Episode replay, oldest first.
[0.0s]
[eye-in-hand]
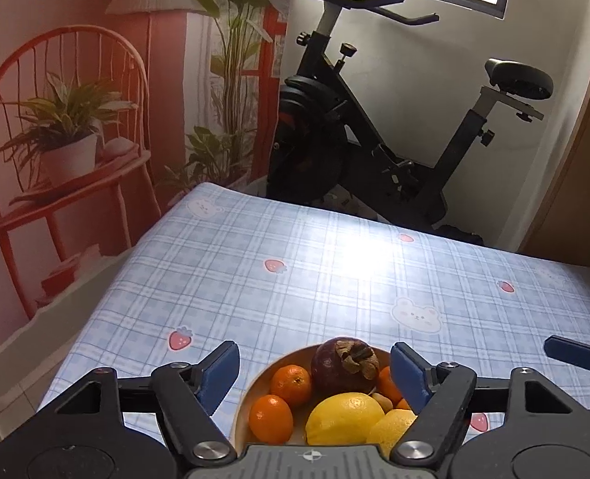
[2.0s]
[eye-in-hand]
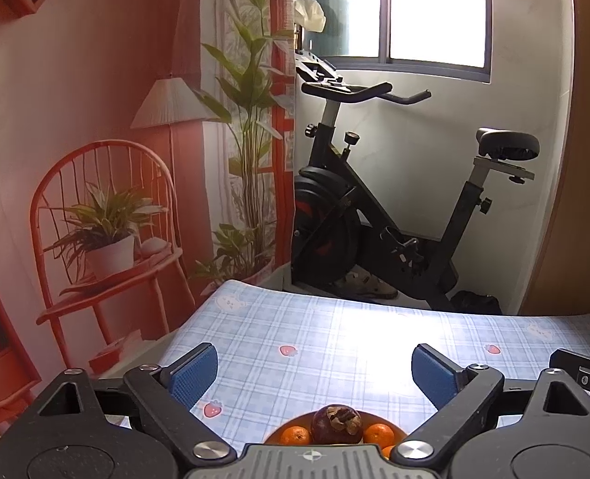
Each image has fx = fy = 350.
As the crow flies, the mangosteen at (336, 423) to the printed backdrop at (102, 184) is 71.4cm.
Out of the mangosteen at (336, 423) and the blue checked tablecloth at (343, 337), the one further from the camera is the blue checked tablecloth.
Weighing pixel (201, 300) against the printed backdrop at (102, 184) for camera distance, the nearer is the printed backdrop at (102, 184).
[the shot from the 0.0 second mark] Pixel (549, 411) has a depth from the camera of 6.0cm.
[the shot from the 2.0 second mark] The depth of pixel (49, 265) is 64.7cm.
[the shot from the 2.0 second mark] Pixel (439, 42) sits 126.1cm from the camera.
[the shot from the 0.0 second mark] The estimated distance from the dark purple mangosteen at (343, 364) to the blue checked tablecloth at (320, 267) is 19.7cm.
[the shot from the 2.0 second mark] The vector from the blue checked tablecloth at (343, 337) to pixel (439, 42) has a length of 138.5cm.
